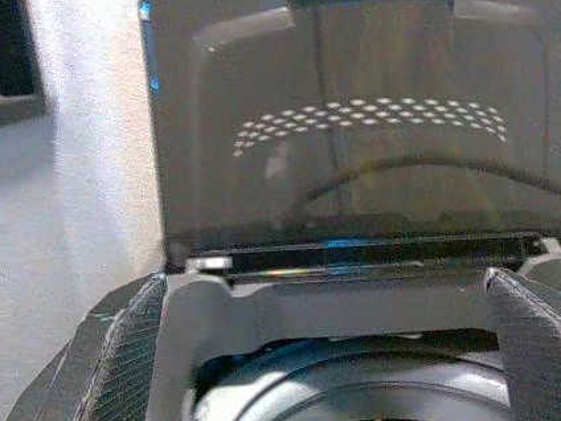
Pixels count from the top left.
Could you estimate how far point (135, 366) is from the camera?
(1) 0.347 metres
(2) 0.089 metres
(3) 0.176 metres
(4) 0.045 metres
2

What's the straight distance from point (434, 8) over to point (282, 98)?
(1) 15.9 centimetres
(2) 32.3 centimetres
1

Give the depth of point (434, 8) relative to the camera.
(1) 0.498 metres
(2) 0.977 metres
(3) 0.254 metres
1

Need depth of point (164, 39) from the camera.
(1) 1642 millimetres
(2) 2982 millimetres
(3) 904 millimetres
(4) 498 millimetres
4

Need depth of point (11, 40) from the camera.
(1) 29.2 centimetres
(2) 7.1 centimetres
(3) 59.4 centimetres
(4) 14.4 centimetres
3

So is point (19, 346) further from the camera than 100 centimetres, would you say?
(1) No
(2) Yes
1

